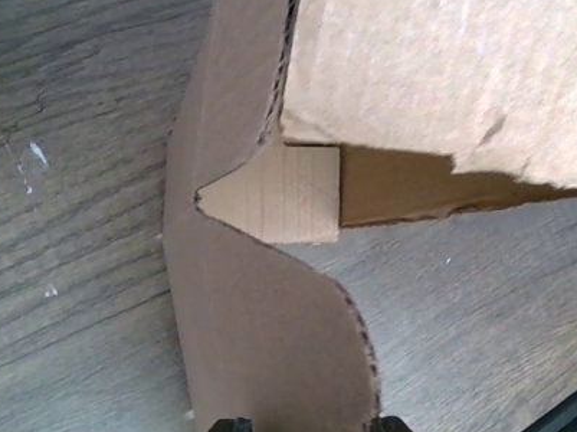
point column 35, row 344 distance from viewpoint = 25.5 cm.
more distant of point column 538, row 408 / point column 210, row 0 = Point column 538, row 408.
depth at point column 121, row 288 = 27.0 cm.
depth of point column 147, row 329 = 27.3 cm.
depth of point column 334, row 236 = 30.7 cm.
